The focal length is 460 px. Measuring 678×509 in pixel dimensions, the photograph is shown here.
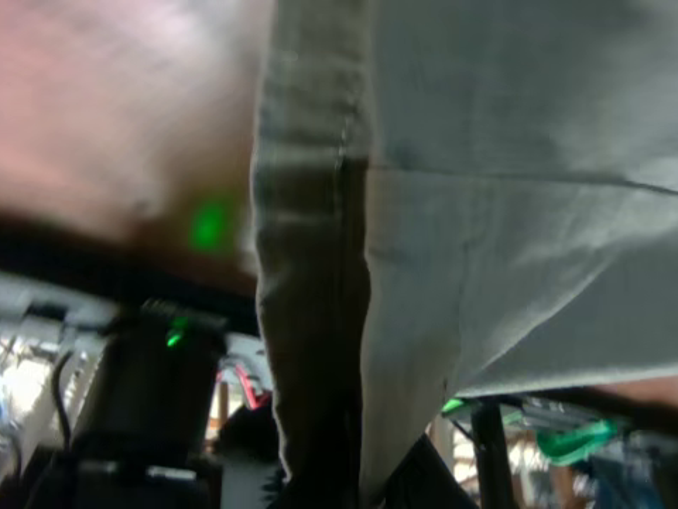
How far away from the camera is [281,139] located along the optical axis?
0.577 feet

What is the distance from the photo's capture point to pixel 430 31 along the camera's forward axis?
0.510ft

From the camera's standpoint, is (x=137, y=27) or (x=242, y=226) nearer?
(x=137, y=27)

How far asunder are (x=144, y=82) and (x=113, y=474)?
177 millimetres

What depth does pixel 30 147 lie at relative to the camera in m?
0.20

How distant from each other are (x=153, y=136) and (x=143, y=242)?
74mm

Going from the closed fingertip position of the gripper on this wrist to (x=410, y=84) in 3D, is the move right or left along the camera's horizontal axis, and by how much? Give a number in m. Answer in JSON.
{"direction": "right", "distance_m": 0.020}

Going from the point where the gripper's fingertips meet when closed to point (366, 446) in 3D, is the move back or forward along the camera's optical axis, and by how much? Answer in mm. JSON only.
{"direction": "back", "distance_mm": 24}

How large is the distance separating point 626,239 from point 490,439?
0.645 ft

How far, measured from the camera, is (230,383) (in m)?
0.27

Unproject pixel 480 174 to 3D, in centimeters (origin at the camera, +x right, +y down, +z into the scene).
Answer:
(6.2, -3.5, 19.5)

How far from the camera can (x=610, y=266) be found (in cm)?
23.0

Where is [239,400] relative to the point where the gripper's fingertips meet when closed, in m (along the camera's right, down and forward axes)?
(-0.064, 0.052, 0.178)

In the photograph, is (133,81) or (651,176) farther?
(651,176)

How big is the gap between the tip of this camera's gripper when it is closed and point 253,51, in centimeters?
12.6

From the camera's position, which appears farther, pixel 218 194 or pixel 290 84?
pixel 218 194

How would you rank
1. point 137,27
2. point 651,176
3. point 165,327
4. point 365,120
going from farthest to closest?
point 165,327 → point 651,176 → point 365,120 → point 137,27

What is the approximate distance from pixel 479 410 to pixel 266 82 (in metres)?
0.30

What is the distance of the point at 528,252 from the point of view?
0.705ft

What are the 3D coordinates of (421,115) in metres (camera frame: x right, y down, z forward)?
(0.032, -0.054, 0.177)

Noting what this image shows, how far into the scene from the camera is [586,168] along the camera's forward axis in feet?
0.65

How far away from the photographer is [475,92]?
0.17 meters

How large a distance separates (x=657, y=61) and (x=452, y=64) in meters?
0.07

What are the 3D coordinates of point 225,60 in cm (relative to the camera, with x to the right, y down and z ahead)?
(-3.9, -6.7, 16.2)

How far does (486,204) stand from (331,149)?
2.99 inches

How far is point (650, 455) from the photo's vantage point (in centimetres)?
43.2

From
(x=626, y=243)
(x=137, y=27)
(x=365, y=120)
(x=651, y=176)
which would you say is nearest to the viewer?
(x=137, y=27)
